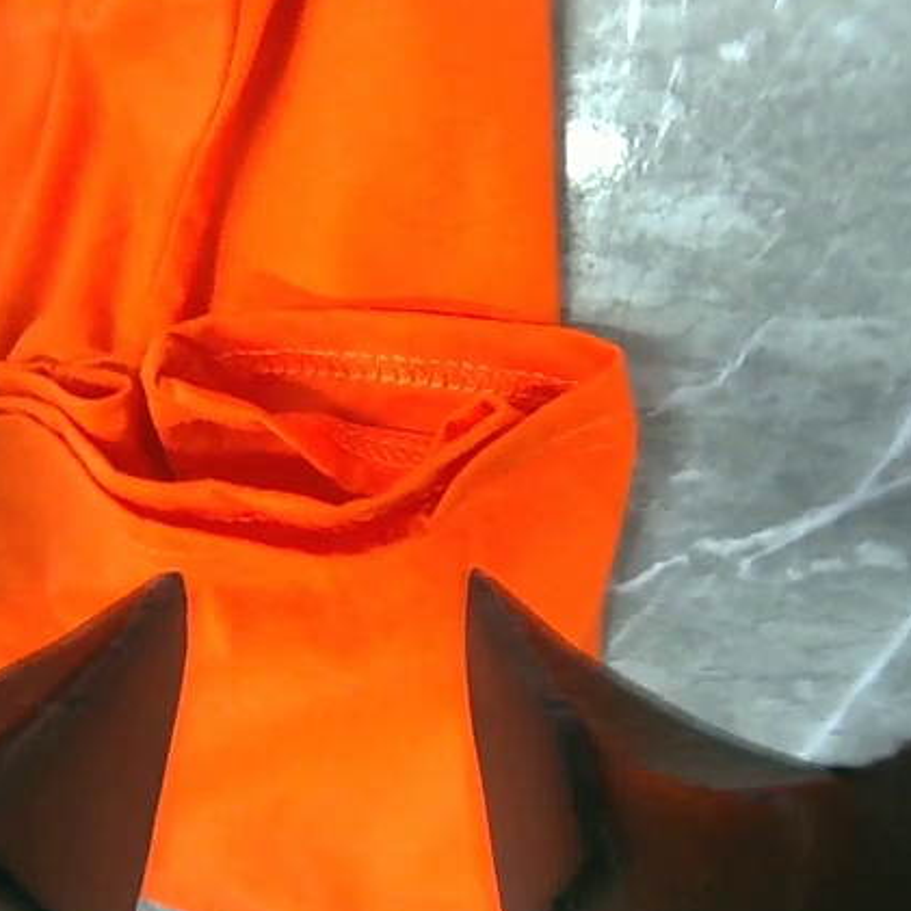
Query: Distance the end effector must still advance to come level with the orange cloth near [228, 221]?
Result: 9.1 centimetres.
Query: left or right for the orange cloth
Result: Left.
